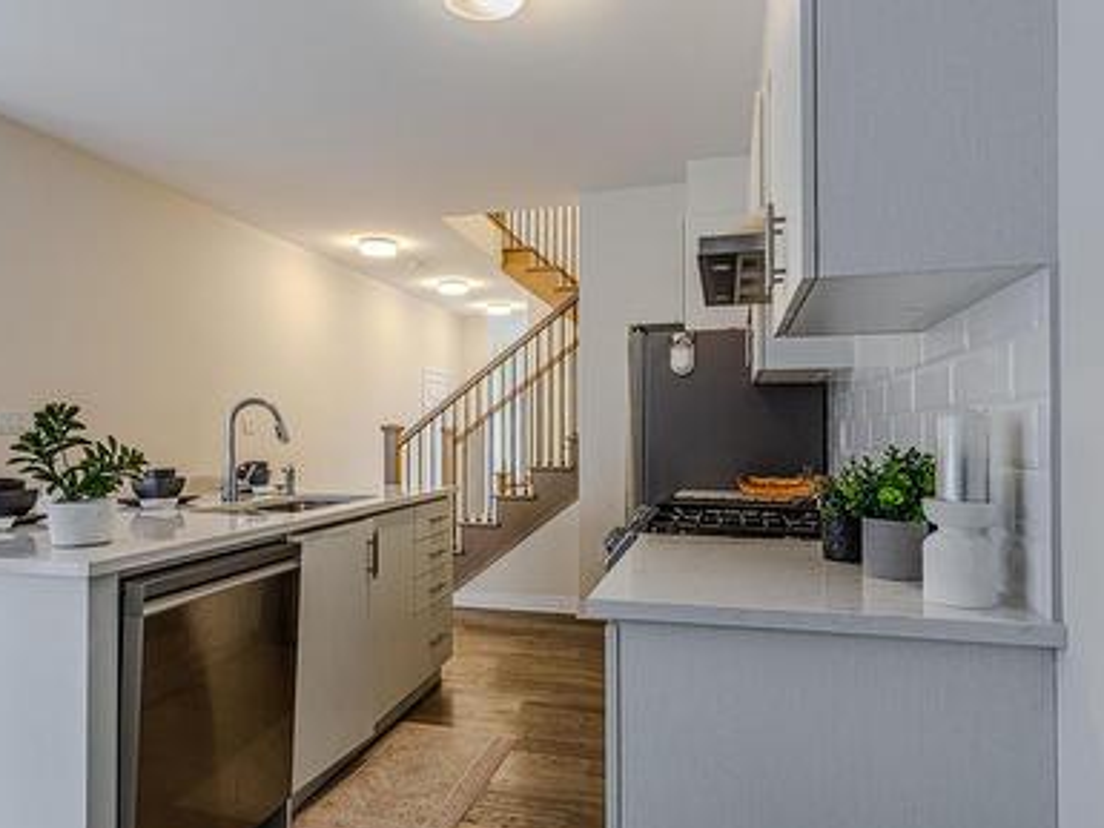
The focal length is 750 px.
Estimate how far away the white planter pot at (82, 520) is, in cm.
168.9
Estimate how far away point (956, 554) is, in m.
1.069
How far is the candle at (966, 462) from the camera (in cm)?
117.7
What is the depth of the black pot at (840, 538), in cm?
151.4
